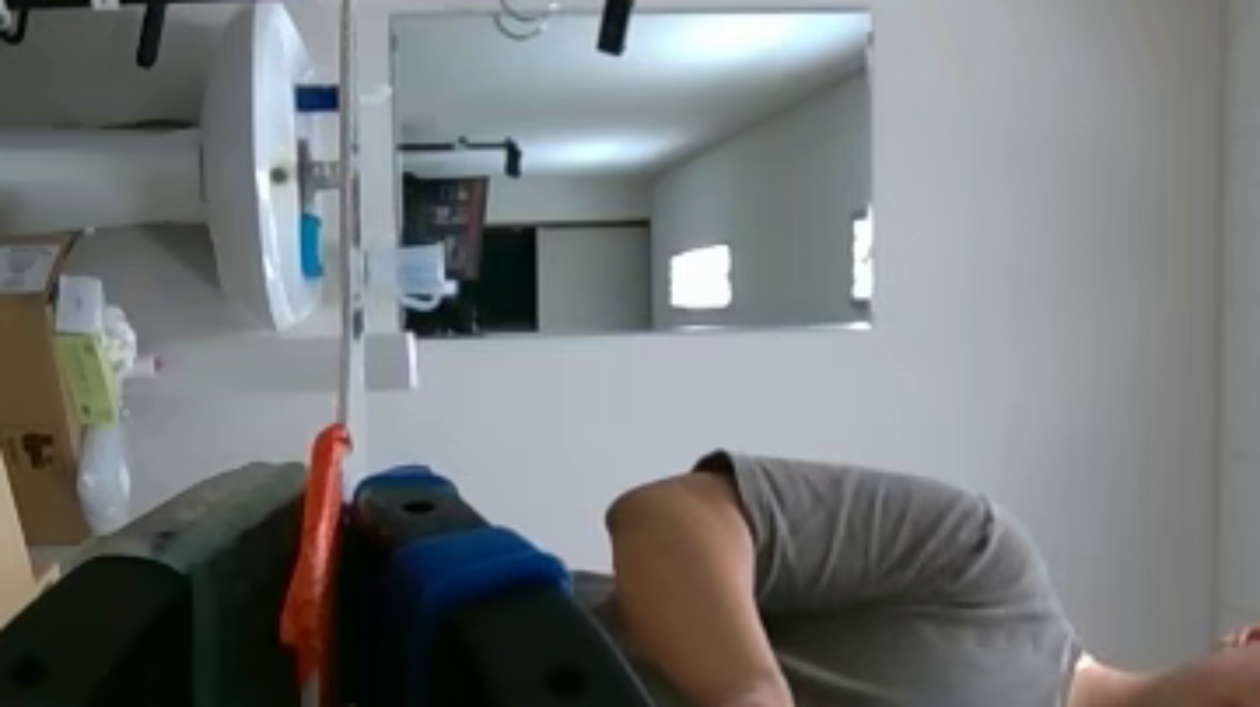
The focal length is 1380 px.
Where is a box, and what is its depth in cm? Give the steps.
Position in the image: (12, 285)
Edges: (17, 240), (35, 544)
Span in pixels = √((35 - 17)² + (544 - 240)²) = 305 px
True span ≈ 48.6 cm
Depth = focal length · true span / span in pixels = 1380 · 48.6 / 305 = 219.9 cm
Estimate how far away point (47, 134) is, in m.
2.220
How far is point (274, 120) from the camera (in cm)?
218.7
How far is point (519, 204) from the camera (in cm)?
259.1
